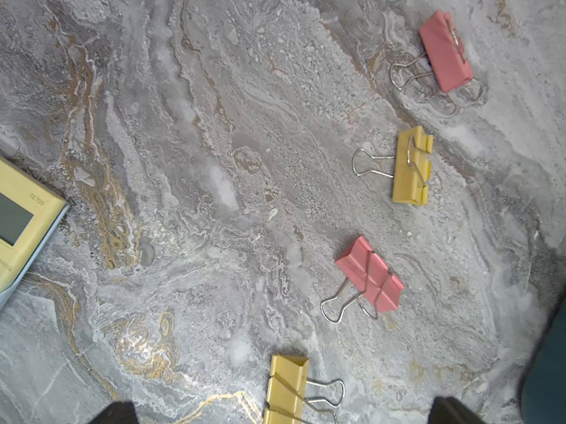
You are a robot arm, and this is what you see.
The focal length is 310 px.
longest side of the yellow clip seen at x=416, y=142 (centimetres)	5
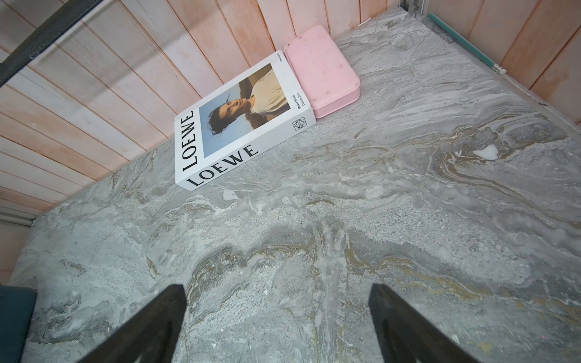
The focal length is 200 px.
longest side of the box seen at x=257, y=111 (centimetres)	27
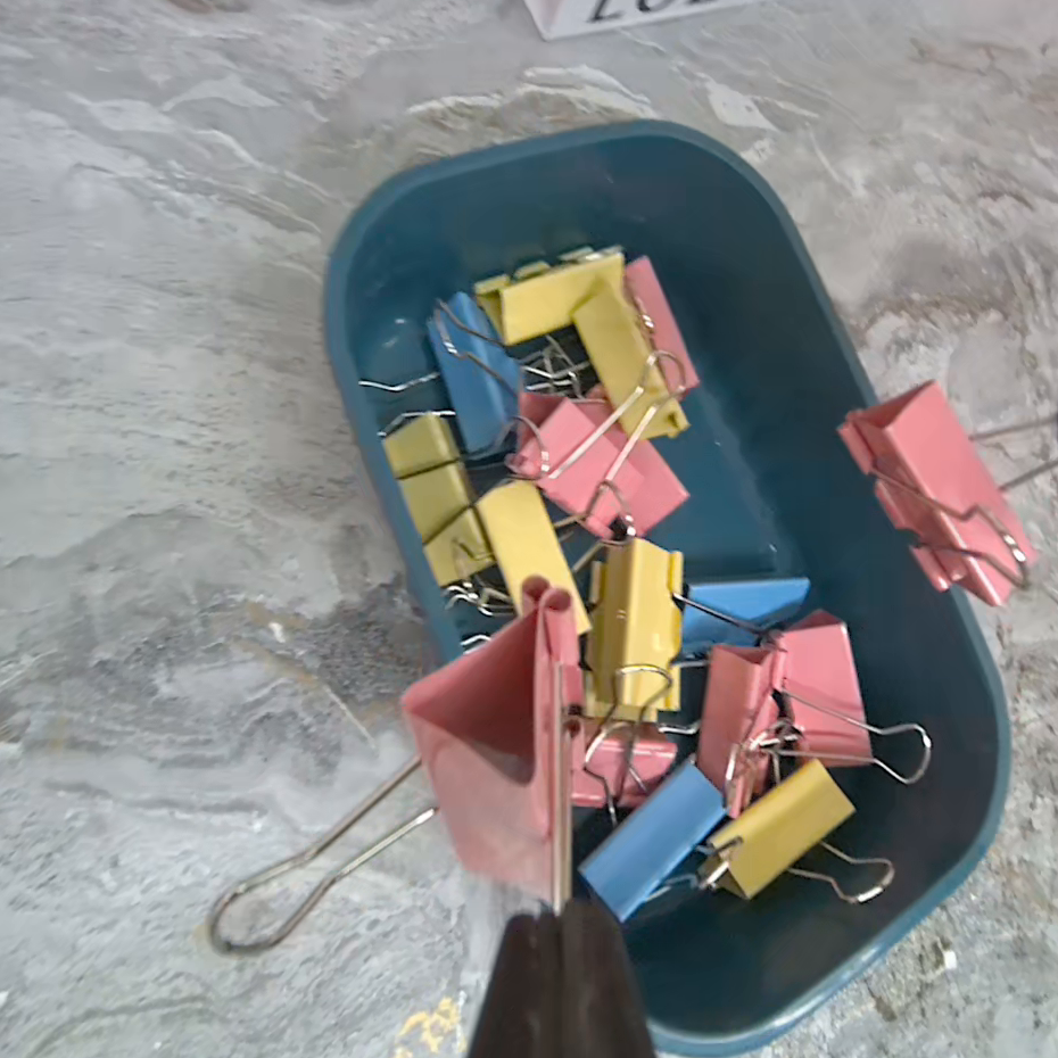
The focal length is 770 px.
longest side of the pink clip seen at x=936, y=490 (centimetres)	6
